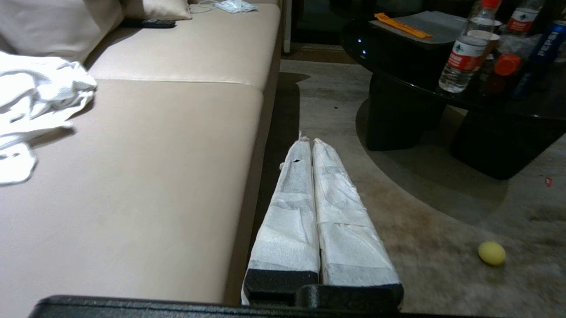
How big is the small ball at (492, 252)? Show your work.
Real size ≈ 6.9 cm
Edges: (485, 263), (498, 244)
Size in the image = √((498 − 485)² + (263 − 244)²) = 23 px
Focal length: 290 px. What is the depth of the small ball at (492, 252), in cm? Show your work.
Depth = focal length × real size ÷ size in the image = 290 × 6.9 ÷ 23 = 87.0 cm
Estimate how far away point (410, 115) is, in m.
1.10
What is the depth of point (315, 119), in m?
1.41
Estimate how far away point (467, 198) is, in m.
1.06
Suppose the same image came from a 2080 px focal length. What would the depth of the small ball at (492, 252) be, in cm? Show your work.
Depth = focal length × real size ÷ size in the image = 2080 × 6.9 ÷ 23 = 624.0 cm
